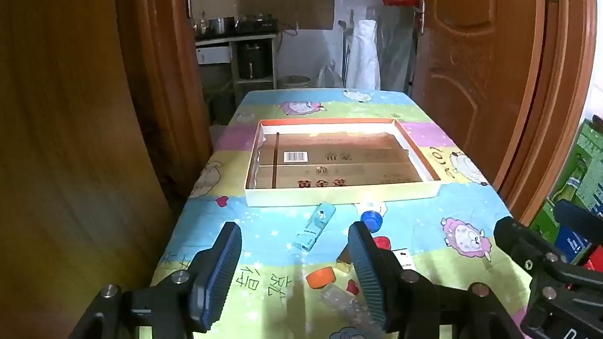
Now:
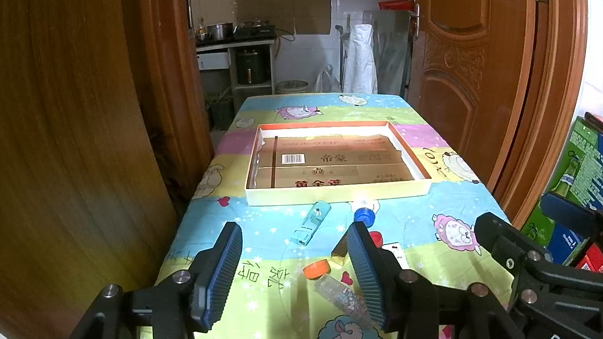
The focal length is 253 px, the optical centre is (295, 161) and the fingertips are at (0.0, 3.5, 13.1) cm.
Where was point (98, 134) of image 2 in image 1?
[84, 128]
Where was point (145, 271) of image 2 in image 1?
[138, 276]
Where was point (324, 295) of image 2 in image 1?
[329, 306]
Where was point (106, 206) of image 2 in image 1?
[92, 205]
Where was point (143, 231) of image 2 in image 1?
[134, 232]
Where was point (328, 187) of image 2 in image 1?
[333, 188]
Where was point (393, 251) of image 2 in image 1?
[400, 256]
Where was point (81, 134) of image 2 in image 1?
[64, 129]
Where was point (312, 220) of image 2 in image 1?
[316, 224]
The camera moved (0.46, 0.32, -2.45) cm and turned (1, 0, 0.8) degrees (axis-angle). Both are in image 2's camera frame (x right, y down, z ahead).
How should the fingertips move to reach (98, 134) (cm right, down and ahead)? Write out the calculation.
Same point in image 1: (84, 128)
Lens distortion: too large to triangulate
Depth by eye ≈ 18.9 cm
Right of the camera ≈ -19.1 cm
Down from the camera ≈ -2.6 cm
From the fingertips = (right, down, depth) − fingertips = (-19.1, -2.6, 18.9) − (0.0, 3.5, 13.1) = (-19.1, -6.1, 5.8) cm
Between the fingers? no
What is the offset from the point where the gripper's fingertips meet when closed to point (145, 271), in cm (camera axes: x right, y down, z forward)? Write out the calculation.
Same point in image 1: (138, 276)
Lens distortion: too large to triangulate
Depth by eye ≈ 25.3 cm
Right of the camera ≈ -18.7 cm
Down from the camera ≈ 13.6 cm
From the fingertips = (right, down, depth) − fingertips = (-18.7, 13.6, 25.3) − (0.0, 3.5, 13.1) = (-18.7, 10.1, 12.2) cm
Between the fingers? no
